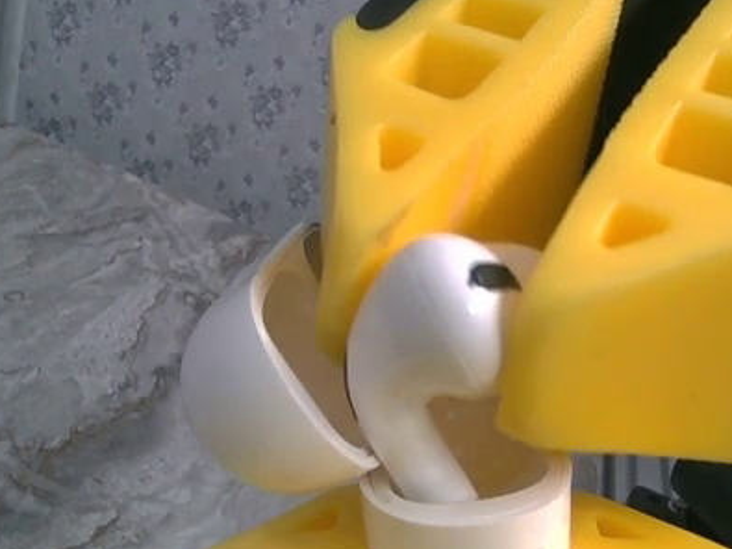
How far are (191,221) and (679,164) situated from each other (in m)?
0.661

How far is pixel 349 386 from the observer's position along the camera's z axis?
6.7 centimetres

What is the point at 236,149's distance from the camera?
30.75 inches

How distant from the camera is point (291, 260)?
0.247 ft

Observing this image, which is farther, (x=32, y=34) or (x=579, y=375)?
(x=32, y=34)

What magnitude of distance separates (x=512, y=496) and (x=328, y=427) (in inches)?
0.72

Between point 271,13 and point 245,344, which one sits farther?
point 271,13

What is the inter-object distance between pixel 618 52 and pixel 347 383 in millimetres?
76

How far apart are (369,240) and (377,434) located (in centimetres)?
1.7

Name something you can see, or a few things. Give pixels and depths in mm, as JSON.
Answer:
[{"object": "white charging case", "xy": [462, 544], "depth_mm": 63}, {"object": "white earbud", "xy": [423, 318], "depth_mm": 58}]

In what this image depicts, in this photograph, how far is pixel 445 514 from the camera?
0.064 metres

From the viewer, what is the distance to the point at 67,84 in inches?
32.12

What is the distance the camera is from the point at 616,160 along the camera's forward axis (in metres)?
0.065

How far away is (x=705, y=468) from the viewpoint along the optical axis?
37.6cm

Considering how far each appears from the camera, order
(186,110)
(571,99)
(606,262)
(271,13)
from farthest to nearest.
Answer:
(186,110) → (271,13) → (571,99) → (606,262)

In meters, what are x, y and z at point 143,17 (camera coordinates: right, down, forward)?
(-0.222, -0.259, 0.760)

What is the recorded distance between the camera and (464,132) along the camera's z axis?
0.071 meters

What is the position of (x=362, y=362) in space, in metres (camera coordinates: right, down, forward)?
(0.000, 0.008, 0.064)
